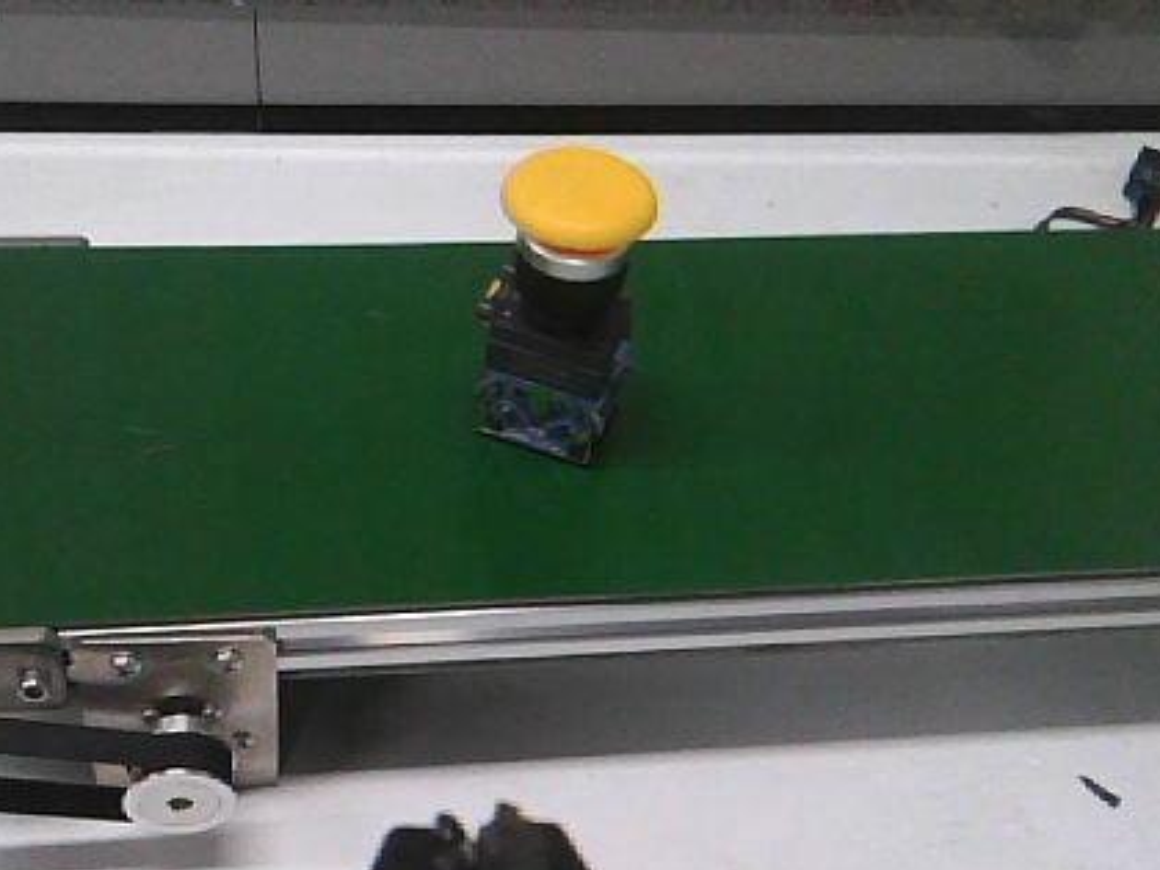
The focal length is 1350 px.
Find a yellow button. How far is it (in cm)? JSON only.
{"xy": [578, 200], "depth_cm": 31.9}
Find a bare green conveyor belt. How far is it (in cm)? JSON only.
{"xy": [34, 435], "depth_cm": 36.6}
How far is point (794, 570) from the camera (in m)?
0.353
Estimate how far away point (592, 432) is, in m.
0.360
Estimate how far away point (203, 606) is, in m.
0.333
